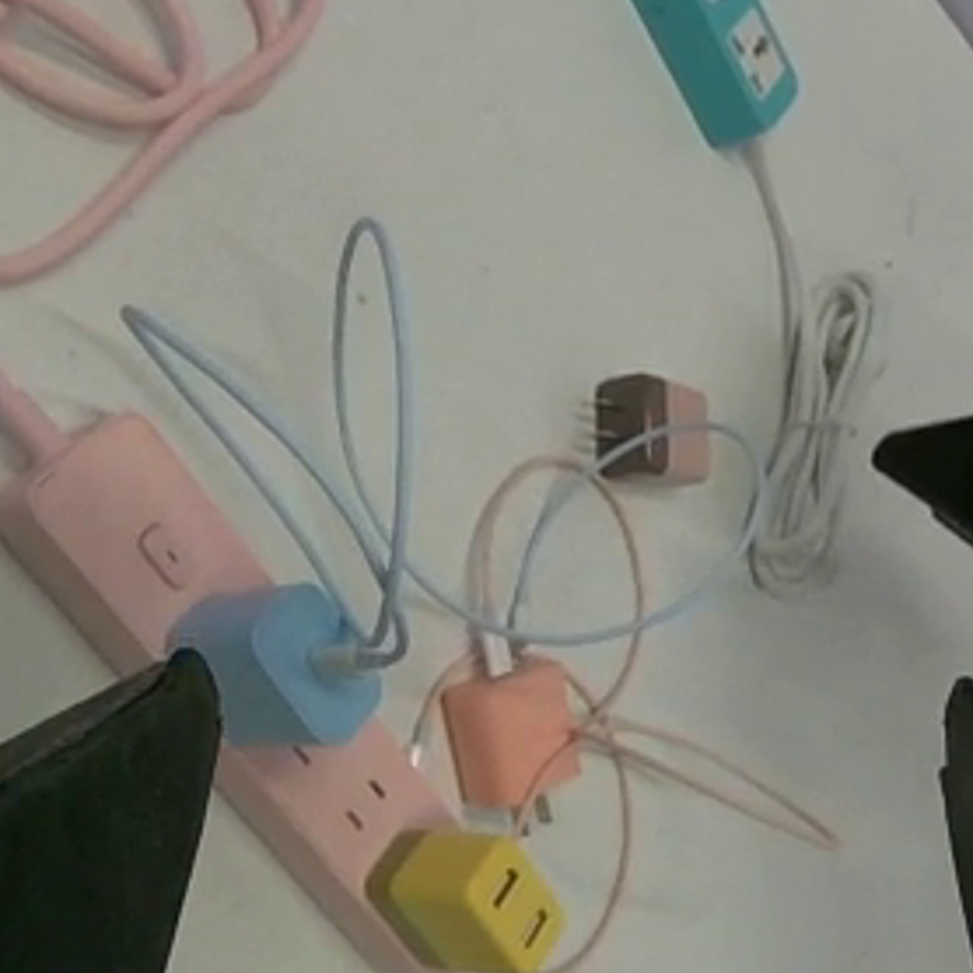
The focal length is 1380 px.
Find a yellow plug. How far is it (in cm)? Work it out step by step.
Location: (470, 897)
Endpoints: (379, 903), (558, 903)
Apparent size = 558 − 379 = 179 px
True size ≈ 5.3 cm
Distance = focal length × true size ÷ apparent size = 1380 × 5.3 ÷ 179 = 40.9 cm
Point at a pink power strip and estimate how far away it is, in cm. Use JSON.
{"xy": [113, 526], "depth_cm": 36.5}
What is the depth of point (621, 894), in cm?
54.6
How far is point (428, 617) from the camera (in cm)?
48.4
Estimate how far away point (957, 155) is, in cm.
86.9
